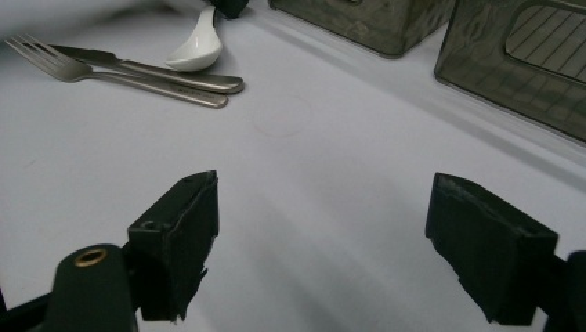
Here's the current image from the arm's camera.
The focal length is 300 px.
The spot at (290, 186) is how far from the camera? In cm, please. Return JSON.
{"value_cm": 16.1}

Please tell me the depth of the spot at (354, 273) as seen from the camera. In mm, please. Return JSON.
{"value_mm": 130}

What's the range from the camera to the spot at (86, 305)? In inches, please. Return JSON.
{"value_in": 2.0}

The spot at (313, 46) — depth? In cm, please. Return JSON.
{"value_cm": 23.9}

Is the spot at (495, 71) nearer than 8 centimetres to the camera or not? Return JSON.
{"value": false}

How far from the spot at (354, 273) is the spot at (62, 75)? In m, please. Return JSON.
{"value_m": 0.268}

